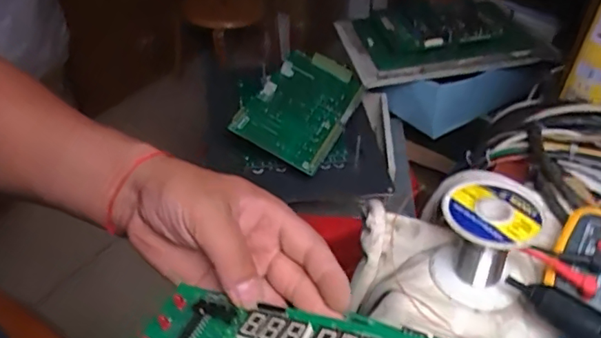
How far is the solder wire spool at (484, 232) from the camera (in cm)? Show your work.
Opposite edges: (500, 174), (449, 297)
Physical size ≈ 9.3 cm
Size in pixels = sqrt((500 - 449)^2 + (297 - 174)^2) = 133 px
Focal length ≈ 530 px
Depth = focal length * physical size / size in pixels = 530 * 9.3 / 133 = 37.1 cm
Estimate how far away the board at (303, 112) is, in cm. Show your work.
Opposite edges: (325, 56), (271, 154)
Physical size ≈ 14.8 cm
Size in pixels = sqrt((325 - 271)^2 + (154 - 56)^2) = 112 px
Depth = focal length * physical size / size in pixels = 530 * 14.8 / 112 = 70.0 cm
